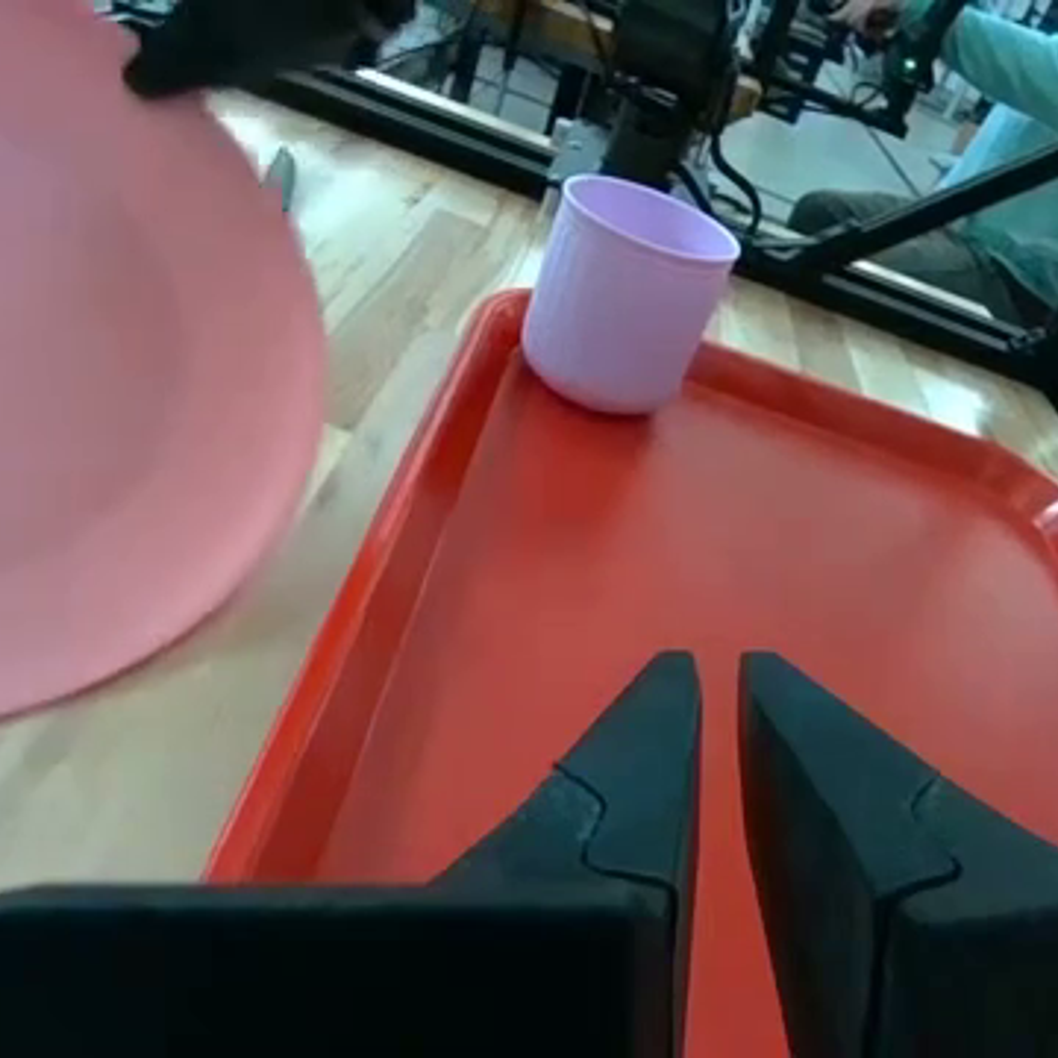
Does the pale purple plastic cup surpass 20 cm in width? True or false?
False.

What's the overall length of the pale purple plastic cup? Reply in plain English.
In real life, the pale purple plastic cup is about 11 cm long.

